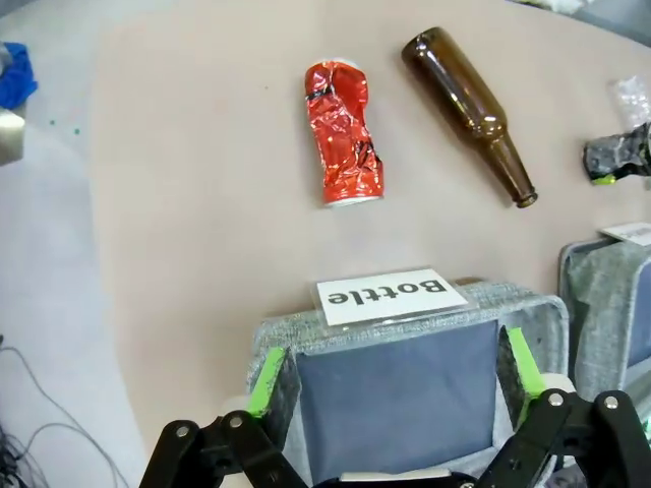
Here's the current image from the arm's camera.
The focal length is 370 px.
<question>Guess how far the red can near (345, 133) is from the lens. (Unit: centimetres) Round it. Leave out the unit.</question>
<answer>29</answer>
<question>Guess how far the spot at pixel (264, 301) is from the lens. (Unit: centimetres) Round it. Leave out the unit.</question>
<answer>32</answer>
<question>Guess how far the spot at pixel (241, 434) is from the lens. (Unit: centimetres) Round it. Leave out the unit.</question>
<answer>9</answer>
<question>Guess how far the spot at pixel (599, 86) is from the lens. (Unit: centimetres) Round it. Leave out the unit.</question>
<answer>40</answer>
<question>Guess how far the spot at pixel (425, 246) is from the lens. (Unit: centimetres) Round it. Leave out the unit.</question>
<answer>35</answer>
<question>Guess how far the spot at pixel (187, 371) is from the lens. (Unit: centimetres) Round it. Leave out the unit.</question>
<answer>31</answer>
